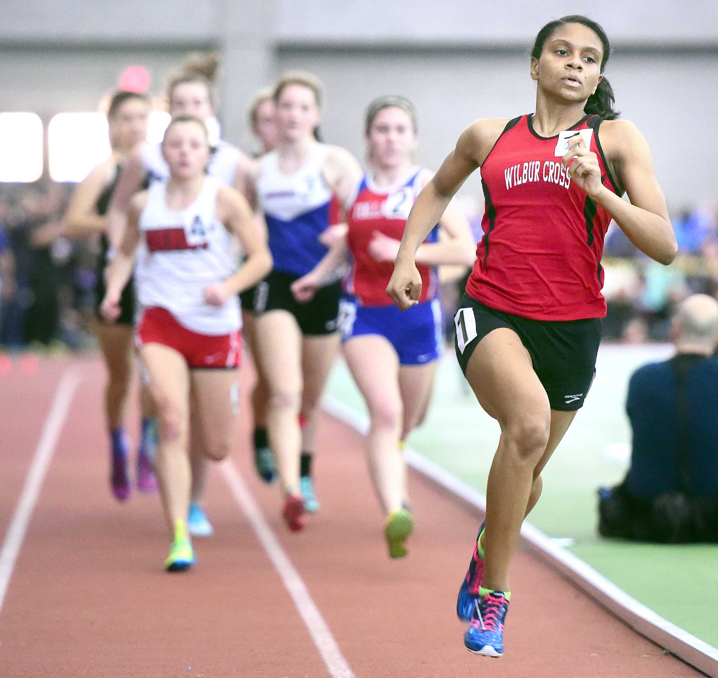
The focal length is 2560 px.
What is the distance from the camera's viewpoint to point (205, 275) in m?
12.9

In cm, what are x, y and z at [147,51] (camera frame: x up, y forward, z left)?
(540, 4791, 397)

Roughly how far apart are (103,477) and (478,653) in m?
11.2

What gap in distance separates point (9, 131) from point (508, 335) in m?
42.3

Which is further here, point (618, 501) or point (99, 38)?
point (99, 38)

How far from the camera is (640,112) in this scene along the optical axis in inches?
1998

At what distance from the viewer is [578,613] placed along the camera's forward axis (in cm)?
1119

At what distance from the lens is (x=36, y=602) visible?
11.5 m

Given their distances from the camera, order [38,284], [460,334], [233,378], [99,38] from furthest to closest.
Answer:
1. [99,38]
2. [38,284]
3. [233,378]
4. [460,334]

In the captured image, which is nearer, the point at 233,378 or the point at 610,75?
the point at 233,378

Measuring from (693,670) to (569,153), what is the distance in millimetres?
2408

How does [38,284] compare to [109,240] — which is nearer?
[109,240]

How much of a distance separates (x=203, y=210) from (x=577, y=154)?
534 cm

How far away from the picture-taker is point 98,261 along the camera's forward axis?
16047 millimetres

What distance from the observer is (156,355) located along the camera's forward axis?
12.5 metres

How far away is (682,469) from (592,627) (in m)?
2.39

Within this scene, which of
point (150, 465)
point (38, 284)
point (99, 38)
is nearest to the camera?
point (150, 465)

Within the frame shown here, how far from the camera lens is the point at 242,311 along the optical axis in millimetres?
15961

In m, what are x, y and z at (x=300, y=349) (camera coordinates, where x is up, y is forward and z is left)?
(-0.06, 15.06, 0.34)

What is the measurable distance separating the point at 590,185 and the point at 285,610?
419cm

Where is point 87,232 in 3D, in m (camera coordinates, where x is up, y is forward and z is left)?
(0.65, 15.55, 1.65)

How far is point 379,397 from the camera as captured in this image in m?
12.6

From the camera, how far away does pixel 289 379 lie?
1395 centimetres
